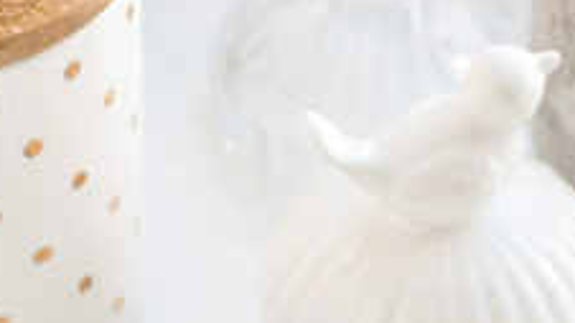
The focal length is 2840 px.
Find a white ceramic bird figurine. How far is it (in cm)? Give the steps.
Location: (446, 143)
Opposite edges: (365, 189), (558, 62)
Apparent size = sqrt((558 - 365)^2 + (189 - 62)^2) = 231 px
Actual size: about 5.2 cm
Distance = focal length * actual size / apparent size = 2840 * 5.2 / 231 = 63.9 cm
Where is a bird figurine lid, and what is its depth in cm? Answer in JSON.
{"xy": [443, 260], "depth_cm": 65.9}
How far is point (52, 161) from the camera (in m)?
0.645
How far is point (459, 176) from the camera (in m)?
0.640
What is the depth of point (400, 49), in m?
0.810
